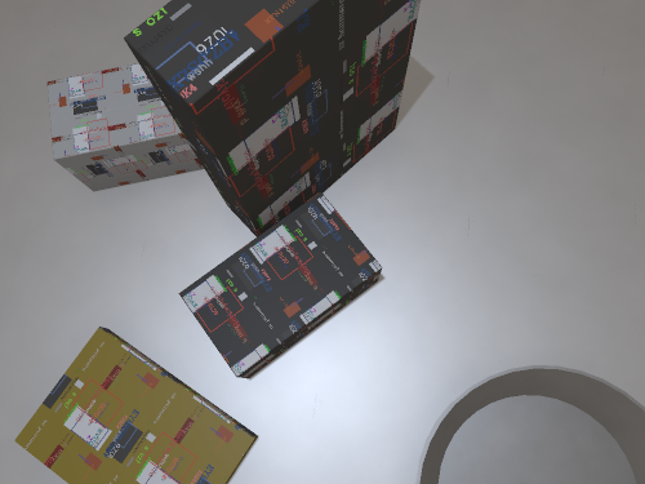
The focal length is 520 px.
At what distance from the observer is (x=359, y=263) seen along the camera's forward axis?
48.7cm

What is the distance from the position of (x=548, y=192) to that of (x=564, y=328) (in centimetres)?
14.6

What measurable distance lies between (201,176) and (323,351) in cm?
23.8

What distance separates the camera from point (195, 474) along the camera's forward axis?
48.1 cm

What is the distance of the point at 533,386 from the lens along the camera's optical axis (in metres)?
0.49

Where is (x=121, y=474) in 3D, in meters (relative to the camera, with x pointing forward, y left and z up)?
(0.483, 0.190, -0.220)

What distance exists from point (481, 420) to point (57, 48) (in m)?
0.64

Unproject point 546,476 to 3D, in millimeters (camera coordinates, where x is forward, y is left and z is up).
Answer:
(484, -212, -222)

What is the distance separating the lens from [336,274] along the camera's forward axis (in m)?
0.48

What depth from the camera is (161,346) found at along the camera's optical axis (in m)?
0.54

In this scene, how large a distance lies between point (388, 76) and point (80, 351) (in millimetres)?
398

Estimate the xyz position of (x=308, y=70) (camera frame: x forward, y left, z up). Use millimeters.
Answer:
(358, 9, 115)

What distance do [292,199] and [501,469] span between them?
0.33m

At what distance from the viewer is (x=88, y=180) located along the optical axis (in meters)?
0.56

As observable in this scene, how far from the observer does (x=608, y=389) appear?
46.9cm

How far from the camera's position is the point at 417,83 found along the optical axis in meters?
0.61

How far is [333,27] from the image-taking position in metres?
0.34
